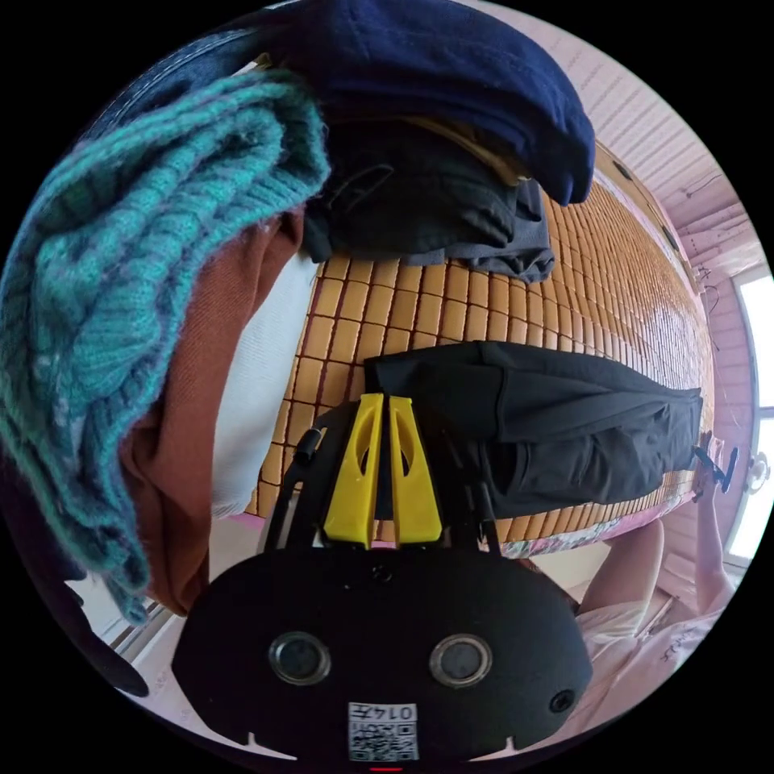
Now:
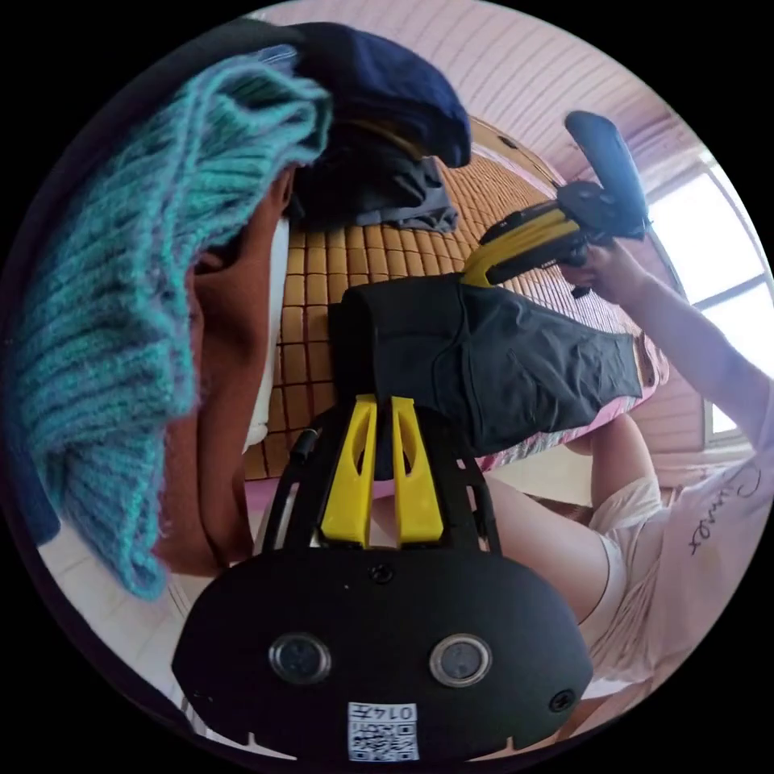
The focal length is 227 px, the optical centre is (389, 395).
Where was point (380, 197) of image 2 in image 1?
[446, 230]
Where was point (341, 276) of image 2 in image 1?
[377, 328]
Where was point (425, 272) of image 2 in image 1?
[487, 338]
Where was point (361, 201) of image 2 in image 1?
[416, 237]
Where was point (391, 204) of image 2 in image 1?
[464, 238]
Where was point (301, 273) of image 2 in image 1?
[332, 316]
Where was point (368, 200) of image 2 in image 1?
[426, 237]
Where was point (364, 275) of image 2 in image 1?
[407, 332]
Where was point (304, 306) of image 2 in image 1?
[324, 361]
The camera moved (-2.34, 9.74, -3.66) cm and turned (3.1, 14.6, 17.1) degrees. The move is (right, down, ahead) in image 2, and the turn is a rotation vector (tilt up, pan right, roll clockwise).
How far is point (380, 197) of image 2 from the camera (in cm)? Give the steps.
In image 1: (446, 230)
Lens distortion: too large to triangulate
Depth ≈ 18.9 cm
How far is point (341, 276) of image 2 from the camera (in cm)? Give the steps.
In image 1: (377, 328)
Lens distortion: too large to triangulate
Depth ≈ 23.5 cm
